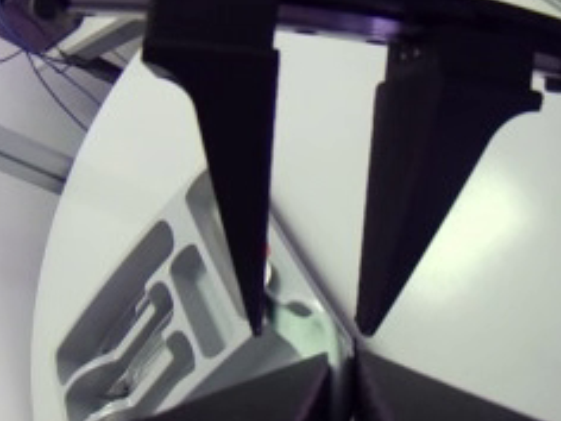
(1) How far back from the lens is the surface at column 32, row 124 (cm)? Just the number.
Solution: 133.2
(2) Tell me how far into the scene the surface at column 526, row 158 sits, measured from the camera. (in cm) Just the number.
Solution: 35.9
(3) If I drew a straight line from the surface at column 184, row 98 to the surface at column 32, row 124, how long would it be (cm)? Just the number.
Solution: 82.6
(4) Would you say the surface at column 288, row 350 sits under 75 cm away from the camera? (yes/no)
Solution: Yes
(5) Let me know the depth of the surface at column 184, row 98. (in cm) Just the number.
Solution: 71.4
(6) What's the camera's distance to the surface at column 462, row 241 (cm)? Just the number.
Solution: 37.5
